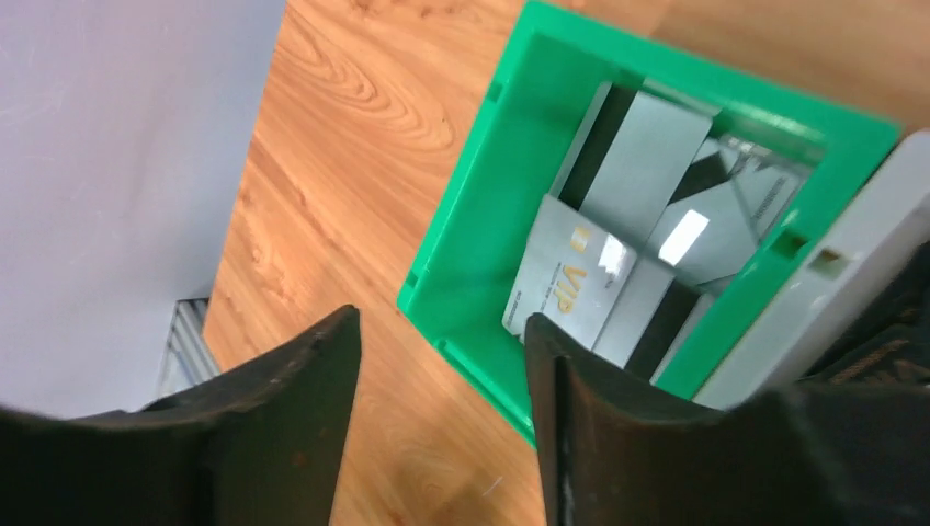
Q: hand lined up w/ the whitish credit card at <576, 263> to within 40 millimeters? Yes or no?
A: no
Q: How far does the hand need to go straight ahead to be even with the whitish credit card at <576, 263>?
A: roughly 6.1 centimeters
